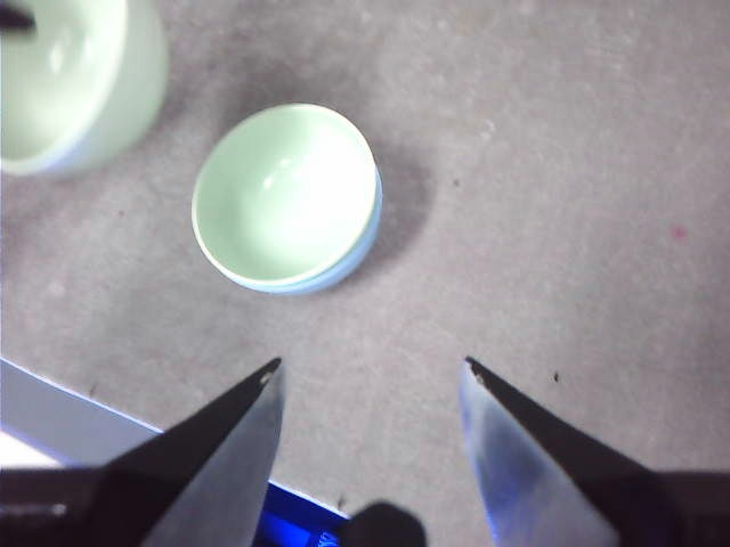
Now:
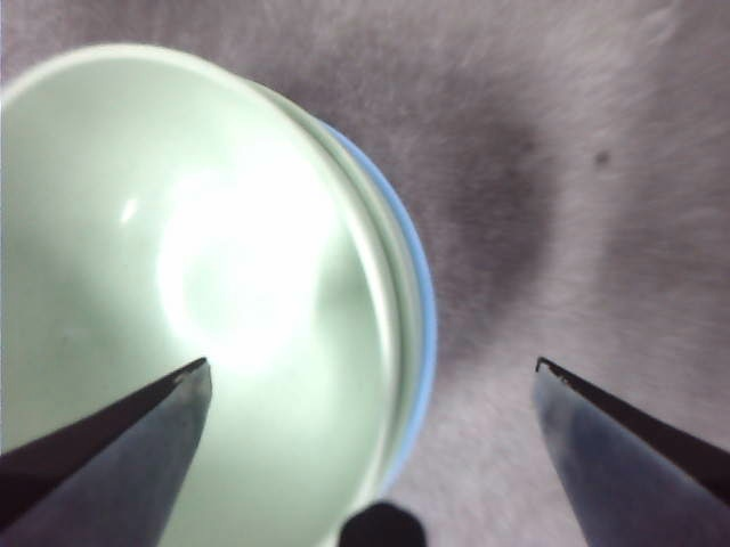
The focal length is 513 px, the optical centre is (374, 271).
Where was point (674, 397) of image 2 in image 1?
[475, 275]
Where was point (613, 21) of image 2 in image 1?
[466, 134]
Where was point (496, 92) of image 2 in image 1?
[417, 154]
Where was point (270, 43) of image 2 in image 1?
hidden
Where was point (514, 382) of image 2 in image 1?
[409, 270]
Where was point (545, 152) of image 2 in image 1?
[434, 178]
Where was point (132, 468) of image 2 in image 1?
on the gripper
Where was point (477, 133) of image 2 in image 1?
[407, 169]
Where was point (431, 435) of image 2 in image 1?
[367, 295]
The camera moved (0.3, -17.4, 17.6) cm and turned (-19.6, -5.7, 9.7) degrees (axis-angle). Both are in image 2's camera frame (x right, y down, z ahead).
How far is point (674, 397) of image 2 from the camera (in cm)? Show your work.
In image 1: (475, 275)
Lens distortion: small
With the camera's turn undone = (475, 275) rotated by (19.6, 5.7, -9.7) degrees = (521, 67)
Shift in y = 67 − 397 = -330 px
Pixels from centre = 67 − 271 = -204 px
Depth = (focal length × move down − pixels from centre × move ahead) / shift = (513 × (-17.4) − (-204) × 17.6) / (-330) = (-8926.2 − (-3590.4)) / (-330) = -5335.8 / (-330) = 16.2 cm
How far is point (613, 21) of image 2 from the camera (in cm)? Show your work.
In image 1: (466, 134)
Lens distortion: small
With the camera's turn undone = (466, 134) rotated by (19.6, 5.7, -9.7) degrees = (495, -111)
Shift in y = -111 − 21 = -132 px
Pixels from centre = -111 − 271 = -382 px
Depth = (focal length × move down − pixels from centre × move ahead) / shift = (513 × (-17.4) − (-382) × 17.6) / (-132) = (-8926.2 − (-6723.2)) / (-132) = -2203 / (-132) = 16.7 cm
